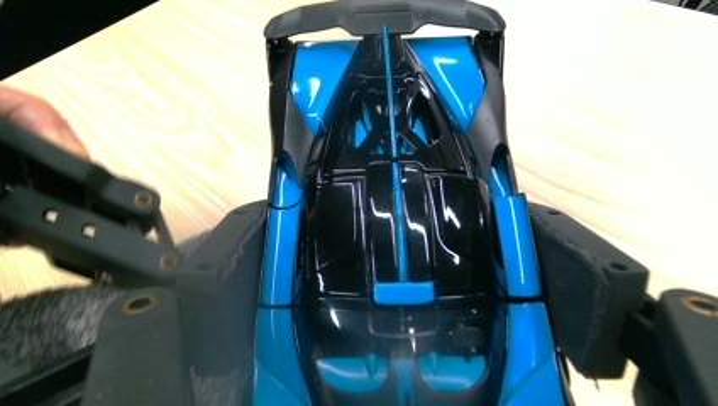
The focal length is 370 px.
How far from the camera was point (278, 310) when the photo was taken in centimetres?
7.7

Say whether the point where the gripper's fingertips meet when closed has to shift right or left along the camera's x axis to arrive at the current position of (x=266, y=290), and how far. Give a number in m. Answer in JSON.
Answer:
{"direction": "left", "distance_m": 0.028}

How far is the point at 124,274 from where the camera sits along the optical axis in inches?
4.30

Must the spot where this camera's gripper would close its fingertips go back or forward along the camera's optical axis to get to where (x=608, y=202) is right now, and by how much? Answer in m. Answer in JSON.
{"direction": "forward", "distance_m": 0.097}

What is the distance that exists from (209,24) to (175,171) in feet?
0.682

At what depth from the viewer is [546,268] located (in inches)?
3.10

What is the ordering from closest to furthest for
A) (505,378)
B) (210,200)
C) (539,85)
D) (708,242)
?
(505,378), (708,242), (210,200), (539,85)

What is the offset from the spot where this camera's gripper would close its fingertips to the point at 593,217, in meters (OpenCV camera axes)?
(0.123, 0.002, 0.092)

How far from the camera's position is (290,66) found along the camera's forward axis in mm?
90

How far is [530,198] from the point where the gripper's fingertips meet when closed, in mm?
139

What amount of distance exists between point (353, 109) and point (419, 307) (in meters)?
0.047

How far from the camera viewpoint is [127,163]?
28.1 cm

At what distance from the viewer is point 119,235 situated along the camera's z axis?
10.7 cm

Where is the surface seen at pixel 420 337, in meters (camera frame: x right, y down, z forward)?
(0.013, 0.028, 0.076)

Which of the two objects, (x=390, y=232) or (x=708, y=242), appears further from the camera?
(x=708, y=242)

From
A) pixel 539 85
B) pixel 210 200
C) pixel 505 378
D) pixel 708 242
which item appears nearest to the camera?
pixel 505 378

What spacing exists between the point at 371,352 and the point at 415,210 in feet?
0.102

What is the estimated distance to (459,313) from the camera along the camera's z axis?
77 millimetres

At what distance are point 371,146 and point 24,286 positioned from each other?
0.263 m

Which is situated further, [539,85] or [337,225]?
[539,85]

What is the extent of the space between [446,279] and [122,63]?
0.418 m

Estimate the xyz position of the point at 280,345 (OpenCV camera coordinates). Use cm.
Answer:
(-1.6, 2.9, 7.5)

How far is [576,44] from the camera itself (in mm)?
292

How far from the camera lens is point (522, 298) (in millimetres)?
76

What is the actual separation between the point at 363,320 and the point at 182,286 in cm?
3.6

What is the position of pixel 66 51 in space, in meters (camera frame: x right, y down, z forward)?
(-0.318, -0.165, 0.398)

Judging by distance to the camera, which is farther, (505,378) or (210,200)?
(210,200)
